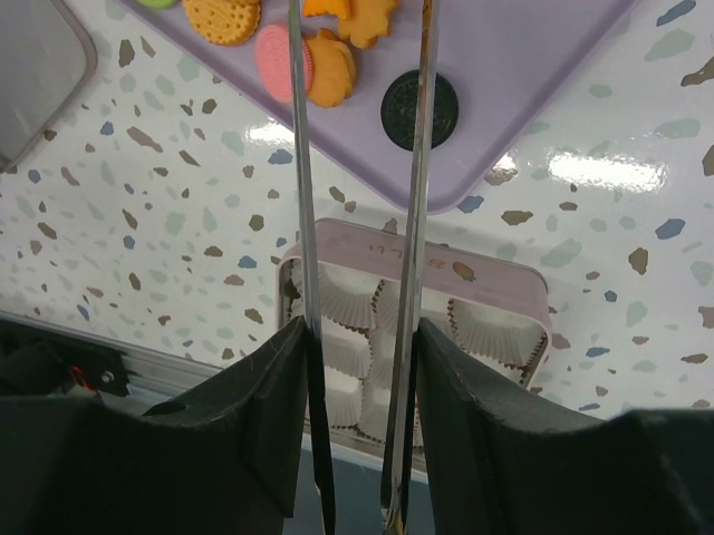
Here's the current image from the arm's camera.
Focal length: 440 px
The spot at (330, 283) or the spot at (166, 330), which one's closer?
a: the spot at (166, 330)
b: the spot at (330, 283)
b
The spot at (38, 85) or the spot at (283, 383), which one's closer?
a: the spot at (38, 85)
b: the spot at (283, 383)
b
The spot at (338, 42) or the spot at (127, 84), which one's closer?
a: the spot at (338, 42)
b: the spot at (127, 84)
a
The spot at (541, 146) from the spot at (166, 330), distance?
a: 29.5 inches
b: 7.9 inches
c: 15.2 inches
c
